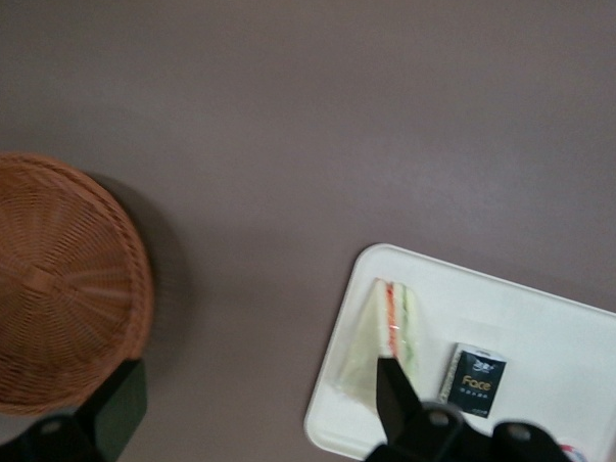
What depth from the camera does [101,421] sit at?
11.5 centimetres

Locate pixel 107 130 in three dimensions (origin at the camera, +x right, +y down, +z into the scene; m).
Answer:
(-0.234, -0.118, 0.462)

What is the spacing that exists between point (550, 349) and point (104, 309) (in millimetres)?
529

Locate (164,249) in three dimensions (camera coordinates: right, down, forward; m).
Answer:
(-0.170, 0.023, 0.472)

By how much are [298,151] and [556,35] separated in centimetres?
31.3

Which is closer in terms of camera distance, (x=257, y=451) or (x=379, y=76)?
(x=379, y=76)

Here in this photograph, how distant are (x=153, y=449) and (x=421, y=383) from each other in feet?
1.126

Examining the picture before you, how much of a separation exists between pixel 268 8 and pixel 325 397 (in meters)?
0.458

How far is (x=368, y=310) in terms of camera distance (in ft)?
1.535

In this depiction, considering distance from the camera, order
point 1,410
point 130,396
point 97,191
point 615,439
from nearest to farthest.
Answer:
point 130,396
point 97,191
point 1,410
point 615,439

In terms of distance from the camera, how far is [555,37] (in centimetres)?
43.5

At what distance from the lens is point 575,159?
1.461 ft

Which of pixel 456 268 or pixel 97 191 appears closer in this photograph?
pixel 97 191

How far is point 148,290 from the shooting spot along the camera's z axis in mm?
425

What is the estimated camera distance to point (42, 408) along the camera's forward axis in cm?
43.4

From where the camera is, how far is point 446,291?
1.517 feet

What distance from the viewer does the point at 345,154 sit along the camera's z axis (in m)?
0.455
